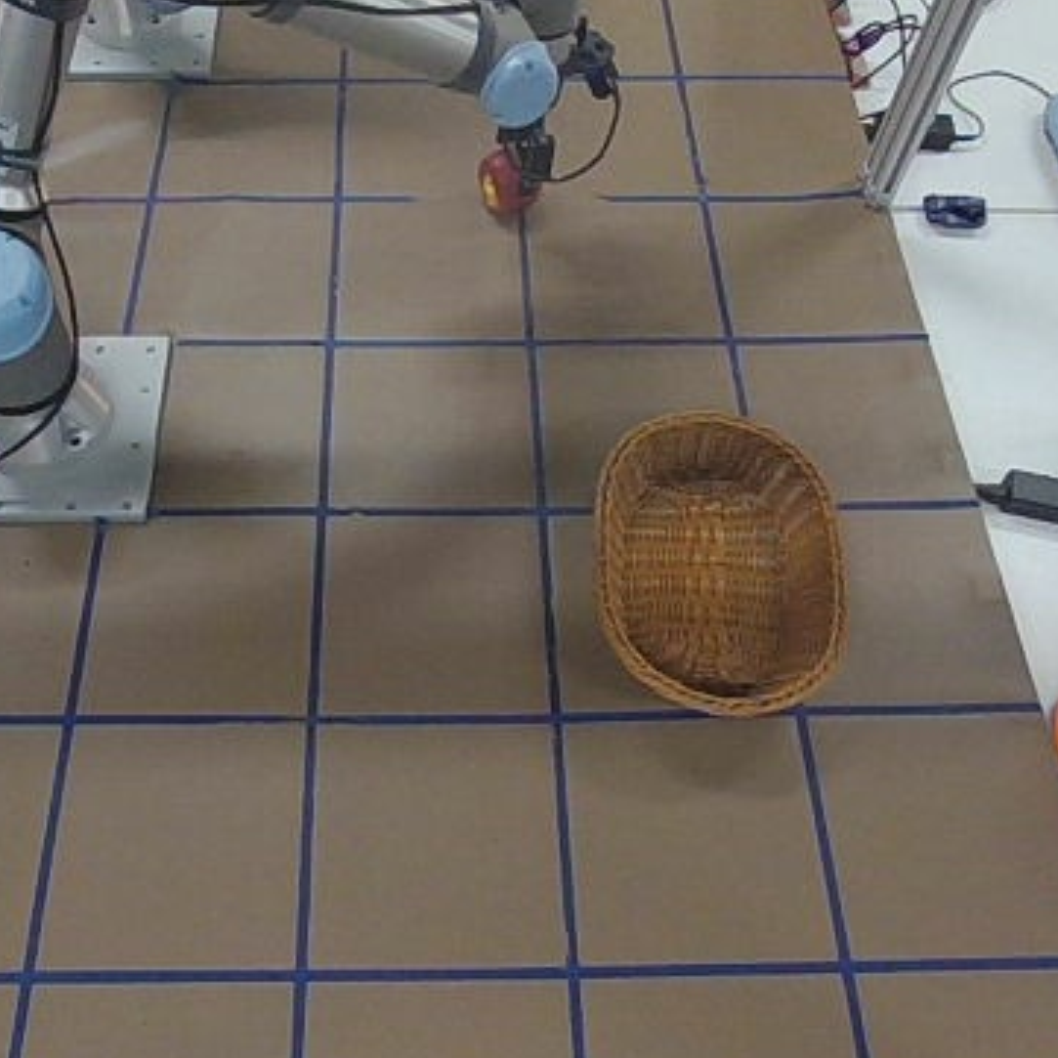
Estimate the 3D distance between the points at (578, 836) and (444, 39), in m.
0.730
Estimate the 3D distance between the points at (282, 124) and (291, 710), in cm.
87.2
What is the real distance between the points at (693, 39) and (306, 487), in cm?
94.9
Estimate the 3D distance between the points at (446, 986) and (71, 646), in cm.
50.1
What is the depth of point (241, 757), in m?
1.043
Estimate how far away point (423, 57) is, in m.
0.959
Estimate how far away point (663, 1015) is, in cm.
92.9
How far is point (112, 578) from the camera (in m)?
1.142
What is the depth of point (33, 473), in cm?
118.4
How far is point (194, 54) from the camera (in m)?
1.558
